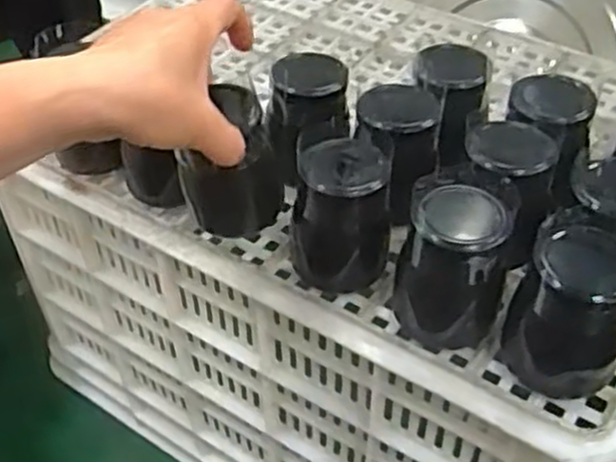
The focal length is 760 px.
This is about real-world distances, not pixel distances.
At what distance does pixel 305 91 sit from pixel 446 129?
10.6 centimetres

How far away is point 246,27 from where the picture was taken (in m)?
0.466

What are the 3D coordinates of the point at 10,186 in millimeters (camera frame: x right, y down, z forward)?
(-268, -40, 677)

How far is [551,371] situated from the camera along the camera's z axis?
0.472 metres

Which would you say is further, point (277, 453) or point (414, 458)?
point (277, 453)

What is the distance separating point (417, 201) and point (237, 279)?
0.511 ft

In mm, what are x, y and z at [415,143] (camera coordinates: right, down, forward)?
(73, -59, 512)

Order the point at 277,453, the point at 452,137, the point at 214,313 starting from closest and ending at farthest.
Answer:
1. the point at 452,137
2. the point at 214,313
3. the point at 277,453

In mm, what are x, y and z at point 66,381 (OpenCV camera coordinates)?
(-280, 175, 872)

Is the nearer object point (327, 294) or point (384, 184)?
point (384, 184)

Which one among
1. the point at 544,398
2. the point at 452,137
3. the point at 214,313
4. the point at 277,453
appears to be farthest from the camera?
the point at 277,453

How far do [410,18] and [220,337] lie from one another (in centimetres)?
39.2

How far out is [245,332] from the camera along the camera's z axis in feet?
1.961

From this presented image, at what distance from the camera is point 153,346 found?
706 mm

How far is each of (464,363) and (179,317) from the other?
25.0 centimetres

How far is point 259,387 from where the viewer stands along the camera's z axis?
0.626 metres

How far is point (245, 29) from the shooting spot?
1.542ft

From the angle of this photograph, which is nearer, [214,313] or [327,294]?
[327,294]

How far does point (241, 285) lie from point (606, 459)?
256 millimetres

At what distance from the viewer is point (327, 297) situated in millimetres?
523

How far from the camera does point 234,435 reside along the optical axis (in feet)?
2.384

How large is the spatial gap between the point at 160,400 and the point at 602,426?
462mm

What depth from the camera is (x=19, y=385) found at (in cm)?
87.4
